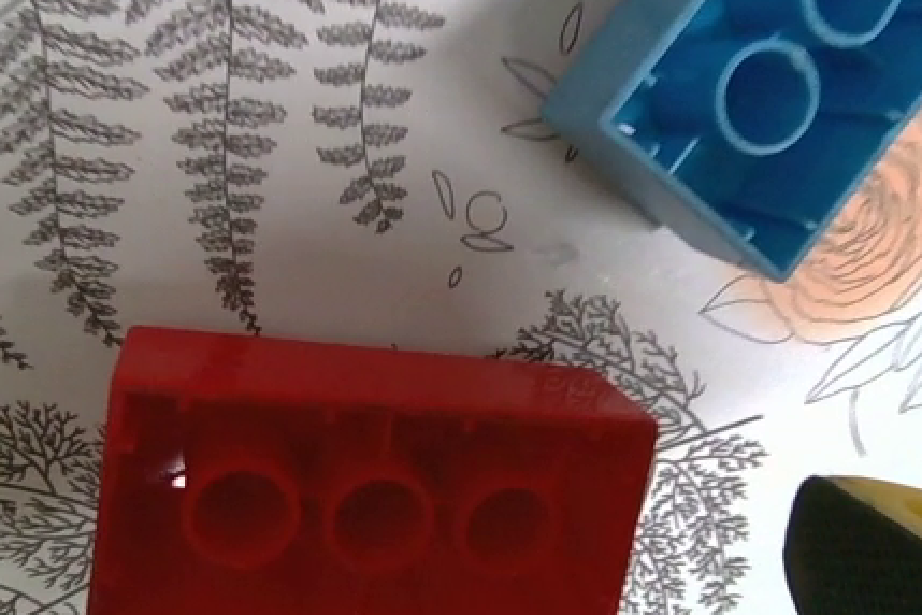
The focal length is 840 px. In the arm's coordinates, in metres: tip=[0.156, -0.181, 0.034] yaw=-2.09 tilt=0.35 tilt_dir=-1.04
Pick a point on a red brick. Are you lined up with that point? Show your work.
Red brick: pixel (368, 525)
Going straight down, the gripper lands at: (372, 501)
Offset right in the picture: about 0.000 m
Offset up in the picture: about -0.004 m
Picture right, in the arm's axes = (cos(yaw), sin(yaw)) = (cos(-2.09), sin(-2.09)) = (-0.496, -0.868)
Picture up, in the arm's axes = (-sin(yaw), cos(yaw)) = (0.868, -0.496)
Move = offset right * picture right + offset up * picture up = 0.000 * (-0.496, -0.868) + (-0.004) * (0.868, -0.496) = (-0.003, 0.002) m
Goal = tip + move = (0.156, -0.181) + (-0.003, 0.002) = (0.153, -0.179) m
Length of the move = sqrt((-0.003)^2 + 0.002^2) = 0.004 m
Lined up (within 0.02 m)? 0.004 < 0.02, so yes
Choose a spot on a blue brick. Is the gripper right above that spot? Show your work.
Blue brick: pixel (809, 20)
Going straight down, the gripper lands at: (372, 501)
Offset right in the picture: about 0.052 m
Offset up in the picture: about 0.055 m
Picture right, in the arm's axes = (cos(yaw), sin(yaw)) = (cos(-2.09), sin(-2.09)) = (-0.496, -0.868)
Picture up, in the arm's axes = (-sin(yaw), cos(yaw)) = (0.868, -0.496)
Move = offset right * picture right + offset up * picture up = 0.052 * (-0.496, -0.868) + 0.055 * (0.868, -0.496) = (0.022, -0.072) m
Goal = tip + move = (0.156, -0.181) + (0.022, -0.072) = (0.178, -0.253) m
Length of the move = sqrt(0.022^2 + (-0.072)^2) = 0.075 m
Lined up (within 0.02 m)? 0.075 >= 0.02, so no
